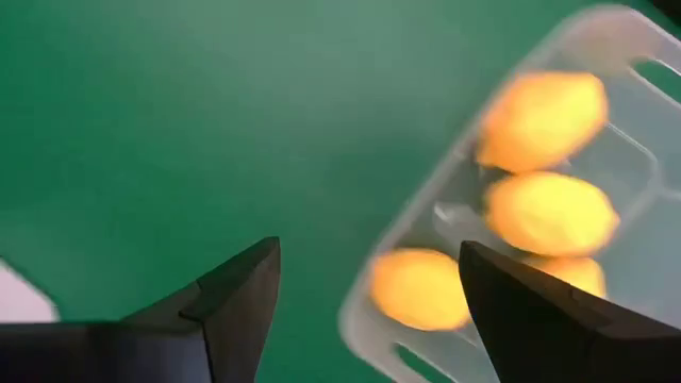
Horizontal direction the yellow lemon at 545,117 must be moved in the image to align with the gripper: left.
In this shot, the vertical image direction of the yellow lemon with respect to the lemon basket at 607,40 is down.
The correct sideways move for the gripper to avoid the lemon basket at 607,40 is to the left.
